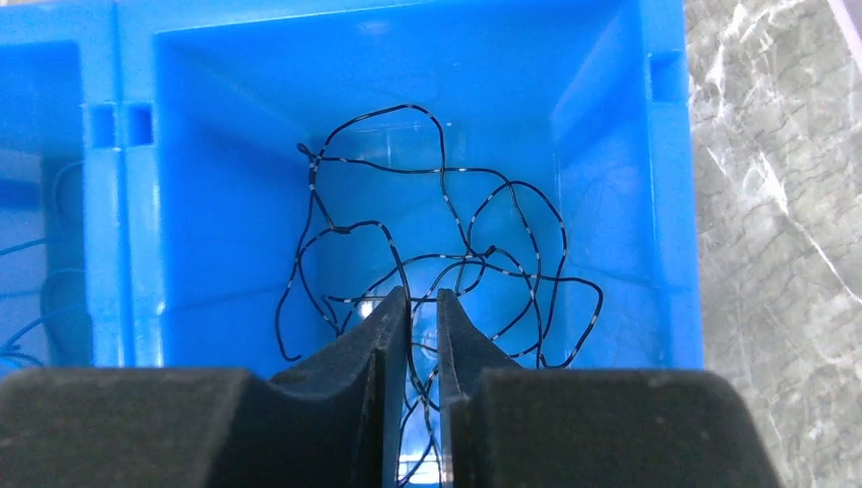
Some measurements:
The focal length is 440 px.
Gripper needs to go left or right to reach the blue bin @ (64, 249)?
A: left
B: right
A
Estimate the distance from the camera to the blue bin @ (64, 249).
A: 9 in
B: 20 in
A
